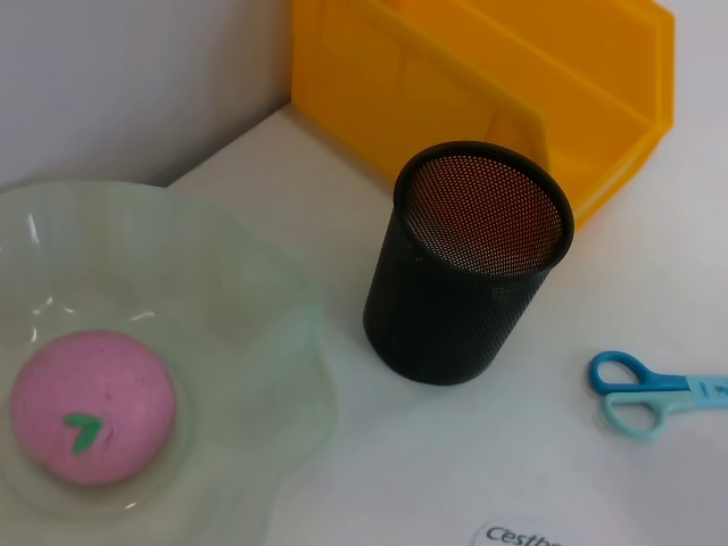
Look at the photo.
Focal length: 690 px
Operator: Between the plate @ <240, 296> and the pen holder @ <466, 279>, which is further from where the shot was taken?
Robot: The plate.
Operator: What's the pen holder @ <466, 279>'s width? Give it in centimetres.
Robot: 7.9 centimetres.
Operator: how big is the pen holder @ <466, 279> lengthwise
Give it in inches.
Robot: 5.0 inches.
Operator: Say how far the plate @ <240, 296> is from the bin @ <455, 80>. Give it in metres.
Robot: 0.155 metres.
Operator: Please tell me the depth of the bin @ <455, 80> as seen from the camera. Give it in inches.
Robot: 13.9 inches.
